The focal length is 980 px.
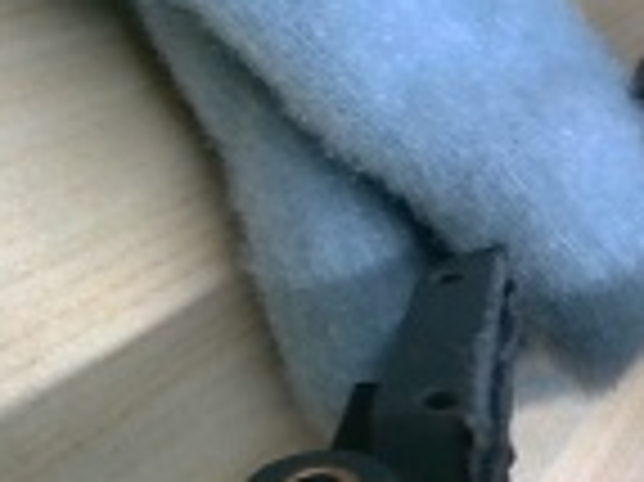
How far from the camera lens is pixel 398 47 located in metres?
0.116

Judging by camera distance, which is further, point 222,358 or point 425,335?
point 222,358

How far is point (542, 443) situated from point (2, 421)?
7.1 centimetres

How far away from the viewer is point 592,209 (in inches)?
4.68

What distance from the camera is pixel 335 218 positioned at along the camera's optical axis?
0.115 metres

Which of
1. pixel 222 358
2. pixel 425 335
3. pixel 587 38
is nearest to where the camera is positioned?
pixel 425 335

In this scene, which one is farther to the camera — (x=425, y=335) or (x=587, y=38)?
(x=587, y=38)

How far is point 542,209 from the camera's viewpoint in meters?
0.117

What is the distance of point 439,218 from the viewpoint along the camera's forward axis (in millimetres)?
117

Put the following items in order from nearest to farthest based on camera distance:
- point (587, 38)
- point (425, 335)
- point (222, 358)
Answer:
point (425, 335), point (222, 358), point (587, 38)

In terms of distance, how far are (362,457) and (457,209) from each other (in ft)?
0.168

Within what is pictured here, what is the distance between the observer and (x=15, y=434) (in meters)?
0.097

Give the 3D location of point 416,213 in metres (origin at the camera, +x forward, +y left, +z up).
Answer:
(0.119, -0.012, 0.003)

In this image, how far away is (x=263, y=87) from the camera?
11.6 cm

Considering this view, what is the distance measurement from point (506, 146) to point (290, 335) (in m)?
0.034

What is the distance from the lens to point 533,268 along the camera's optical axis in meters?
0.118

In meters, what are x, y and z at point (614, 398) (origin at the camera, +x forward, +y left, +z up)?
(0.148, -0.046, -0.025)

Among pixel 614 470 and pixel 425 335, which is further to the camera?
pixel 614 470

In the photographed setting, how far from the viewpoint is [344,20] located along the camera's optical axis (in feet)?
0.374

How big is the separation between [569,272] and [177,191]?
4.7 cm

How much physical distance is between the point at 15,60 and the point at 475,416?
6.8 centimetres

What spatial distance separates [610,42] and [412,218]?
0.315ft

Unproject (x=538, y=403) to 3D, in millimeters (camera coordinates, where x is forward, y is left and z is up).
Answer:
(136, -31, -23)
